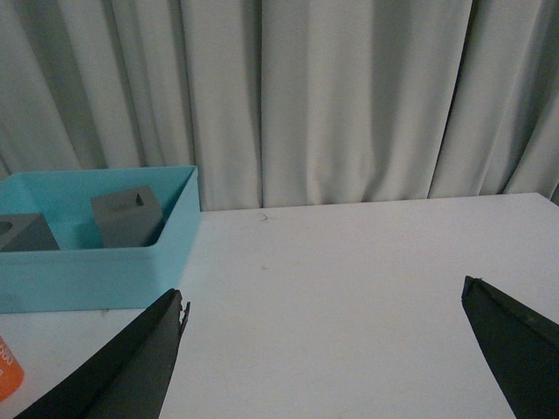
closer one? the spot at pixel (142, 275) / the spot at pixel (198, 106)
The spot at pixel (142, 275)
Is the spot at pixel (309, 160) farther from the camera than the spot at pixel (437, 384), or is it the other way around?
The spot at pixel (309, 160)
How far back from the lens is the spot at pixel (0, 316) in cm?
About 45.2 cm
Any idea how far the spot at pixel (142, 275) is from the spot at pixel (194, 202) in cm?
About 18.3 cm
